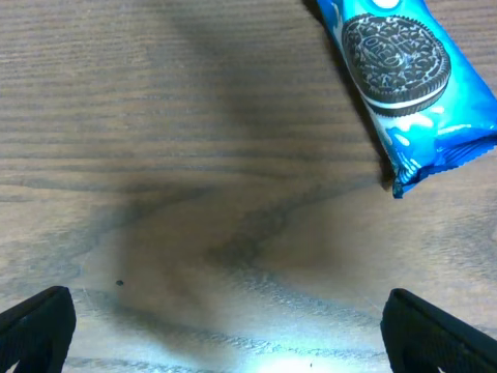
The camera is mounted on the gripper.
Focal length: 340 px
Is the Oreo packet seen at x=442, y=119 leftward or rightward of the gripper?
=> right
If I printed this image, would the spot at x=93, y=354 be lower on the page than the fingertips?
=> yes
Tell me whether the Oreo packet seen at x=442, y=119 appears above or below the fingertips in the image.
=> above
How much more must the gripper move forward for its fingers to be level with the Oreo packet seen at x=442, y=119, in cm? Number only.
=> 5.5
